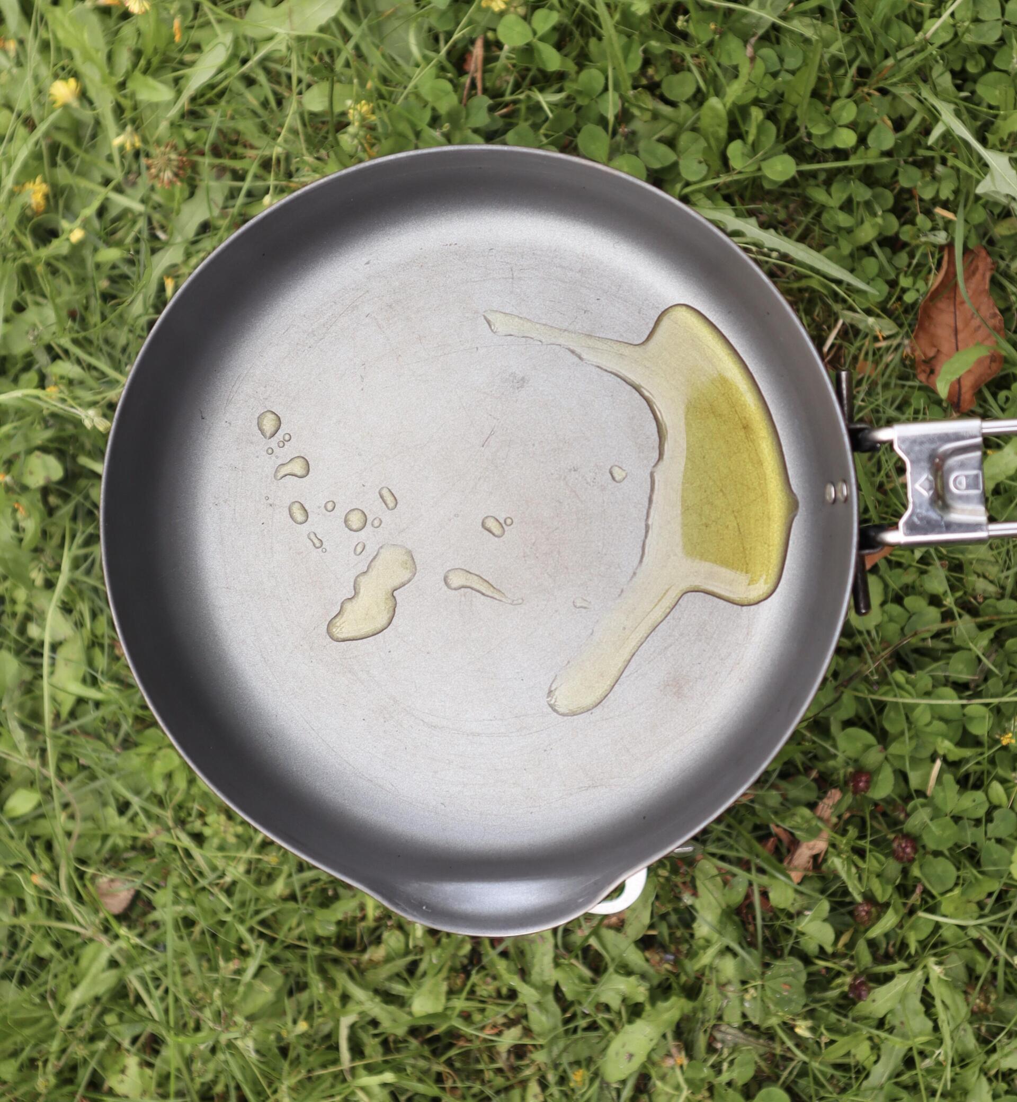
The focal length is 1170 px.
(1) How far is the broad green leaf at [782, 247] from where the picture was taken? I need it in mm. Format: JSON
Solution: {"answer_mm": 324}
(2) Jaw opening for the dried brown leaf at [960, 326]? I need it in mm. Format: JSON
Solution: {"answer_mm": 24}
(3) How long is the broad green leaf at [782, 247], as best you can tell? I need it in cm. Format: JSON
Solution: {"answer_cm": 5.4}
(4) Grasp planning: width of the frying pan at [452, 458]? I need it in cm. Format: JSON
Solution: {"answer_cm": 21.0}
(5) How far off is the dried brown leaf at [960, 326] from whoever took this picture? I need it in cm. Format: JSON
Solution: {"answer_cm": 33.1}
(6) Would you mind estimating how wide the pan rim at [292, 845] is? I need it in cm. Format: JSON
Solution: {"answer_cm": 19.7}
